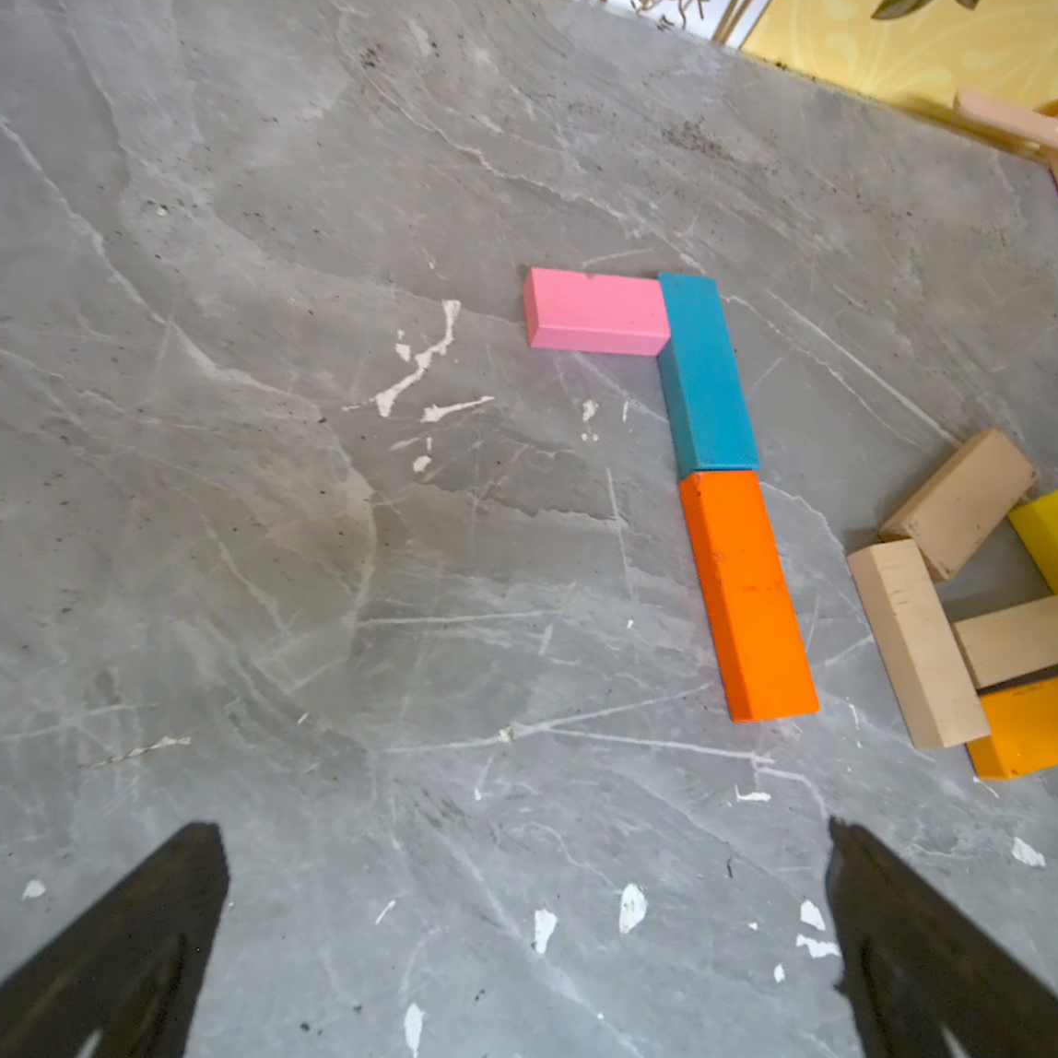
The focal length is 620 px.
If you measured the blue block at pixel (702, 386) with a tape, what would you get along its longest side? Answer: 89 mm
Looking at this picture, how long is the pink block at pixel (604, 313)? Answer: 63 mm
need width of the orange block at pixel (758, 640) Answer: 32 mm
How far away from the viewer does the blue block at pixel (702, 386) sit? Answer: 261 mm
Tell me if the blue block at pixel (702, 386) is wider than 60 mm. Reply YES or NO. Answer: NO
